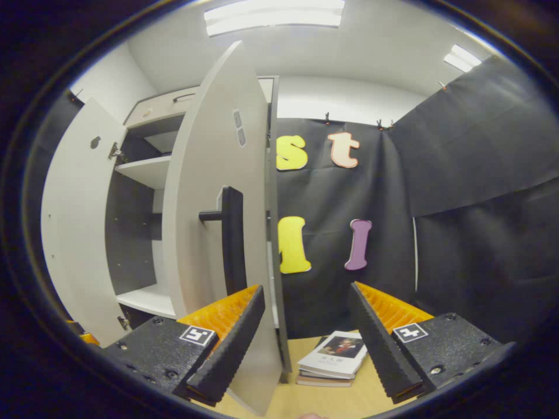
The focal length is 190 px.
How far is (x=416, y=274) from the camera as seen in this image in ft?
2.471

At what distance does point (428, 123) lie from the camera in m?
0.641

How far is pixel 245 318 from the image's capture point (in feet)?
0.313

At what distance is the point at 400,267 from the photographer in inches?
31.17

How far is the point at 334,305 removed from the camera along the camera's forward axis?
0.800m

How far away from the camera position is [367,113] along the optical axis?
1.110 meters

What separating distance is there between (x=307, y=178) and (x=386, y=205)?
1.518 ft

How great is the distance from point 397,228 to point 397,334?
38.10 inches

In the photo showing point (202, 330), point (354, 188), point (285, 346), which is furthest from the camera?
point (354, 188)

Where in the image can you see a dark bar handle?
(230, 239)

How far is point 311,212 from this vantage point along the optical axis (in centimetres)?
89.0

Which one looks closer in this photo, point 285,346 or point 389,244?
point 285,346

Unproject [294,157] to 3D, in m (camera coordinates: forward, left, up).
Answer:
(0.980, -0.077, 0.323)

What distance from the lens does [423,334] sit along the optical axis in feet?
0.153

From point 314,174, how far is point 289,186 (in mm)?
153

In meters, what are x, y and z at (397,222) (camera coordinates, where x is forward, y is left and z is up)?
(0.842, -0.625, -0.077)

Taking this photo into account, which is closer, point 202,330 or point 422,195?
point 202,330

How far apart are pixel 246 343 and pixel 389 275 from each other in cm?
97.6
